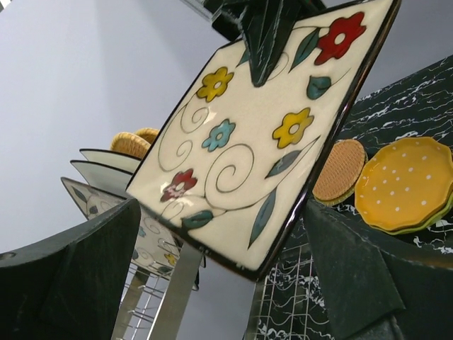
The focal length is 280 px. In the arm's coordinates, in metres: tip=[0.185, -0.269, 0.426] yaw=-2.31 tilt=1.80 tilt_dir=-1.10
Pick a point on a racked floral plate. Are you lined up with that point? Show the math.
Racked floral plate: at (156, 251)
Spot straight below the gripper: (269, 234)
Gap right in the picture ≈ -0.258 m
Gap up in the picture ≈ 0.231 m, ignoring height (the point only appears below the landing spot because of the viewpoint)
Picture right, in the arm's axes = (cos(yaw), sin(yaw)) = (cos(-2.31), sin(-2.31)) = (-0.674, -0.739)
Picture up, in the arm's axes = (-sin(yaw), cos(yaw)) = (0.739, -0.674)
Move = gap right × picture right + gap up × picture up = -0.258 × (-0.674, -0.739) + 0.231 × (0.739, -0.674) = (0.345, 0.035) m
Target = tip + move = (0.185, -0.269) + (0.345, 0.035) = (0.530, -0.234) m
Length of the move = √(0.345² + 0.035²) = 0.347 m
Lined up (within 0.02 m)? 0.347 ≥ 0.02, so no
